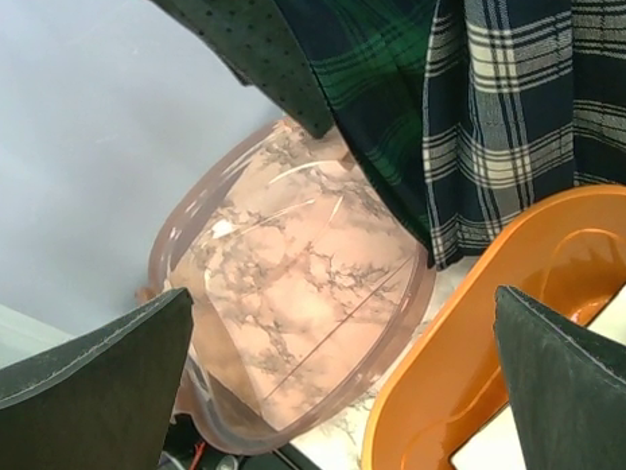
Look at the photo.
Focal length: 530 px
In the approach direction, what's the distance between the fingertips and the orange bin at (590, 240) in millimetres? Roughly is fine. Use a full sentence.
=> In the pointing direction, the distance still to close between the jaws and the orange bin is 174 mm.
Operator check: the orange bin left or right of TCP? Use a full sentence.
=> Relative to the gripper, the orange bin is on the right.
